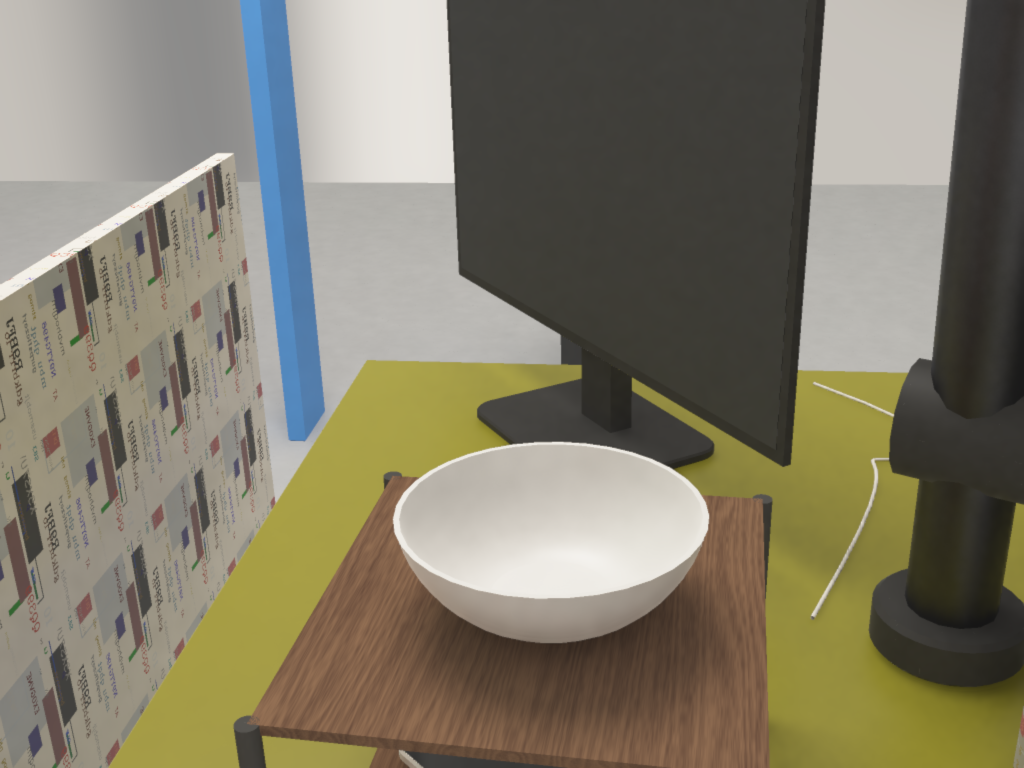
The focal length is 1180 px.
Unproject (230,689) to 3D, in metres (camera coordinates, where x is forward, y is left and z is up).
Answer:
(0.833, 0.199, -0.216)

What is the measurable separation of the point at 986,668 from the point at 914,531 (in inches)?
4.02

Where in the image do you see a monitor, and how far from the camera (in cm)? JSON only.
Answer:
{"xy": [642, 207], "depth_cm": 102.6}

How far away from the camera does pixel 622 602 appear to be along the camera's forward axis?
547 mm

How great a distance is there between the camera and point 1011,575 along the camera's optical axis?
3.089 feet

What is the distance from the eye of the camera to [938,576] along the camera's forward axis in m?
0.81

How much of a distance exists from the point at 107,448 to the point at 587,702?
0.64 metres

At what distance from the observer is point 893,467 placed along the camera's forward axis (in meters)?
0.80

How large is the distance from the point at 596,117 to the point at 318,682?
25.41 inches

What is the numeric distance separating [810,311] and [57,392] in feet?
9.60

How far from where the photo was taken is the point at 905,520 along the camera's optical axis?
102.5cm

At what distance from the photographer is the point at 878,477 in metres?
1.10

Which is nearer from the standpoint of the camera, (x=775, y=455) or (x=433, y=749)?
(x=433, y=749)

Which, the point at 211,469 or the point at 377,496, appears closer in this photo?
the point at 377,496

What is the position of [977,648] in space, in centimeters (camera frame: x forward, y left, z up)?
(80.0, -31.6, -17.9)

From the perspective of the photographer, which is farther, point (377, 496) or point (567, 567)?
point (377, 496)

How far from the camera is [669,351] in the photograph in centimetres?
103.5

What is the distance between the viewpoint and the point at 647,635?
0.60 m
